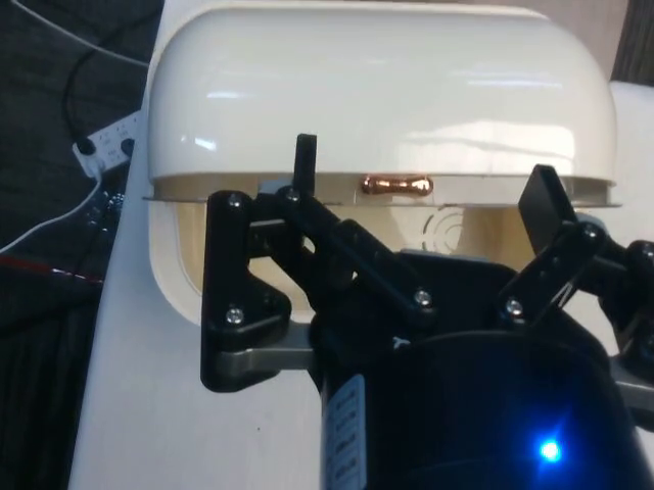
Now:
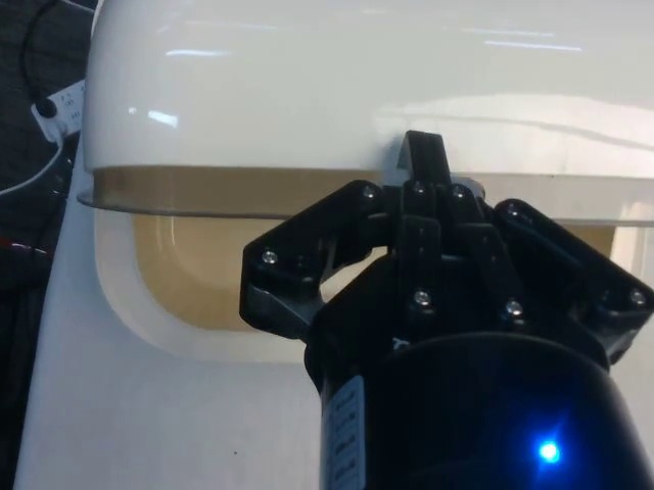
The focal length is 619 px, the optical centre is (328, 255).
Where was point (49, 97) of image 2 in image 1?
[88, 137]
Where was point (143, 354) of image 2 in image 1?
[181, 341]
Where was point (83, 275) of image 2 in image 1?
[132, 275]
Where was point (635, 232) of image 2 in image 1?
hidden
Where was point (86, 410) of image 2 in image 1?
[134, 390]
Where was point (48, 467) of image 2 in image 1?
[102, 438]
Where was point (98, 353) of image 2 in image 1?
[144, 341]
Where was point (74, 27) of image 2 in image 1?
[110, 74]
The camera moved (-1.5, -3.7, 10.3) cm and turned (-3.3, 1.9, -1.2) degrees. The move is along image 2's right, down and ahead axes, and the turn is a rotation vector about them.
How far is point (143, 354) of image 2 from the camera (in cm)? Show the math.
Same point in image 1: (181, 341)
Lens distortion: small
With the camera's turn undone = (181, 341) rotated by (3.3, -1.9, 1.2) degrees = (159, 302)
Disparity in y = 302 - 354 = -52 px
Pixels from centre = 302 - 255 = 47 px
Depth = (focal length * move down - pixels from centre * move ahead) / disparity = (619 * (-3.7) - 47 * 10.3) / (-52) = (-2290.3 - 484.1) / (-52) = -2774.4 / (-52) = 53.4 cm
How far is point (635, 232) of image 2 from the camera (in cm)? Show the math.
Same point in image 1: hidden, so can't triangulate
Depth by eye: about 40.2 cm
